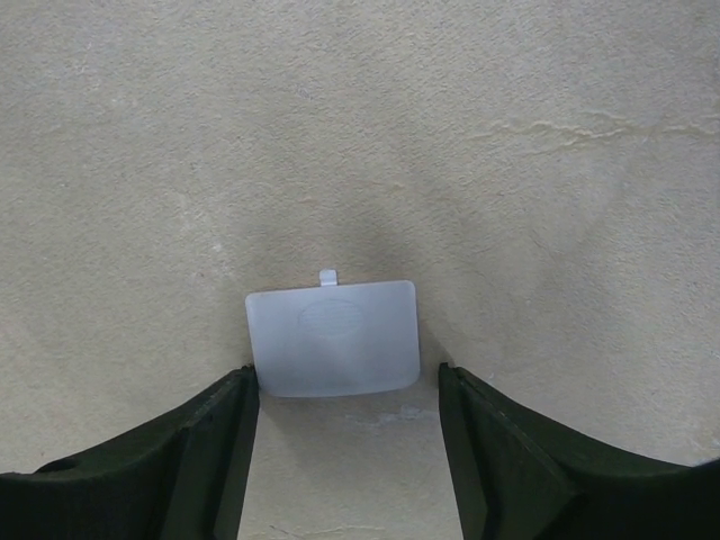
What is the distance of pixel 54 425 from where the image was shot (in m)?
0.160

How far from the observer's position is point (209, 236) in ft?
0.448

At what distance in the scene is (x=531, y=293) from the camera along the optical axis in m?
0.143

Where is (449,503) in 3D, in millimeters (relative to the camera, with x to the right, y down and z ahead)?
(32, 83, 172)

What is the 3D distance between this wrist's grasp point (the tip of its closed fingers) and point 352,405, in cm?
1.8

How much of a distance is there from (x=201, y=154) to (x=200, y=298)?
0.138 ft

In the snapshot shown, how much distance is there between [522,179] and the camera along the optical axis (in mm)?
131

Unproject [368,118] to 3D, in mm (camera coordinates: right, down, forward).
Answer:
(2, -39, 125)

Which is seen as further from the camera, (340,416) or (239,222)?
(340,416)

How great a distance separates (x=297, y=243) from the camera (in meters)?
0.137

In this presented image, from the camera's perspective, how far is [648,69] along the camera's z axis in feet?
0.397

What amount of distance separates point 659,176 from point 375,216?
77 mm

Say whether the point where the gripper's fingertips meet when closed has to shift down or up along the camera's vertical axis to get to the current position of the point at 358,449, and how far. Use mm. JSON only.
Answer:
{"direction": "down", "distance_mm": 32}

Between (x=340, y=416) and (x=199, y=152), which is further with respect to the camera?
(x=340, y=416)

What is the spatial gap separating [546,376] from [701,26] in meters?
0.101

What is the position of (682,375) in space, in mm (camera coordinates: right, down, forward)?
(101, 33, 153)

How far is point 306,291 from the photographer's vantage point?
0.139 meters

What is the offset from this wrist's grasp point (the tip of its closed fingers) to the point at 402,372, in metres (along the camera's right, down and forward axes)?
(0.016, 0.003, -0.002)

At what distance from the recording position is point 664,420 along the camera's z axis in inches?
6.26

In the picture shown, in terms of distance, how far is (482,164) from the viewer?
12.9cm

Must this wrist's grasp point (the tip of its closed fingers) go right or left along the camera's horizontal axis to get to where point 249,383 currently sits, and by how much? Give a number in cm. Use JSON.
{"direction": "left", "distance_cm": 2.6}

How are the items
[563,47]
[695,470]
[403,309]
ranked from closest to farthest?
[695,470] → [563,47] → [403,309]

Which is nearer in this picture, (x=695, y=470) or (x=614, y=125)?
(x=695, y=470)

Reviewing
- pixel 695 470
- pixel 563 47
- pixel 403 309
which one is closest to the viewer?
pixel 695 470

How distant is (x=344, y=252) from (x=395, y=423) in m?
0.061

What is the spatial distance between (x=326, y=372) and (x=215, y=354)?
0.035 m

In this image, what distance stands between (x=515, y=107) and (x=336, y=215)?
0.054 m
